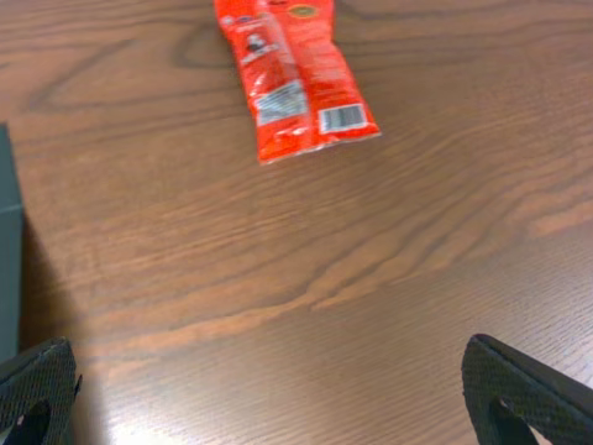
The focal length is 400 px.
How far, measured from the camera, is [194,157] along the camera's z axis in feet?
1.176

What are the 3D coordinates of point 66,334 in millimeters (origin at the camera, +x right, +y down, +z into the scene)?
(-192, 93, 317)

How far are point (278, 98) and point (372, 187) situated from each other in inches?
4.79

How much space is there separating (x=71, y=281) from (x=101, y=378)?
8.5cm

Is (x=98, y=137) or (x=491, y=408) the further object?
(x=98, y=137)

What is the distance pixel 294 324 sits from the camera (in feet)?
1.171

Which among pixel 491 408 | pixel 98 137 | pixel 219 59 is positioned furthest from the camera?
pixel 219 59

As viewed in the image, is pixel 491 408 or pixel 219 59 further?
pixel 219 59

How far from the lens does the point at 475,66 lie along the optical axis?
1.407 feet

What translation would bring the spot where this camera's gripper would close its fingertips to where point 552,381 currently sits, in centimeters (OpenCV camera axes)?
(5.2, -0.7, -2.2)

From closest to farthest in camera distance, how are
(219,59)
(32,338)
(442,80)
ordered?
(32,338) < (219,59) < (442,80)

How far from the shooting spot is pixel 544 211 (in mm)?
422

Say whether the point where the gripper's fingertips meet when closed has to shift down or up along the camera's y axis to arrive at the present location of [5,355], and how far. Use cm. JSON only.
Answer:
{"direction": "down", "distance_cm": 5.5}

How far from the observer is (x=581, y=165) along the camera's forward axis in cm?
43.8

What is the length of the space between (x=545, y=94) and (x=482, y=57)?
0.256 feet

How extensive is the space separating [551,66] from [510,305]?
0.853 feet

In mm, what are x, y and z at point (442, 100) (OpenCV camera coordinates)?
(147, -123, 416)

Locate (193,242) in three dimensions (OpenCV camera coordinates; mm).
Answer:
(-91, 18, 348)

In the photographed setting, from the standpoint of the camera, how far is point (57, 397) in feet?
0.271

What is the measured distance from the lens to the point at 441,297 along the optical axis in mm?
388

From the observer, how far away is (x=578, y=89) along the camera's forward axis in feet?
1.477

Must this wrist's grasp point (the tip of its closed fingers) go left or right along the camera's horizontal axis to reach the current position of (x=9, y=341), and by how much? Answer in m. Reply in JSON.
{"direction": "left", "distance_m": 0.189}

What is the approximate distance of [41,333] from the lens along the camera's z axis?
313 mm

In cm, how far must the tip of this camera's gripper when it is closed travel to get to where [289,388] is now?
27.7

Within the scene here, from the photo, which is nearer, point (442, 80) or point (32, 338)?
point (32, 338)

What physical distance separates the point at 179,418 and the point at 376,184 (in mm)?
271

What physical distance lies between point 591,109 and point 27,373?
545 millimetres
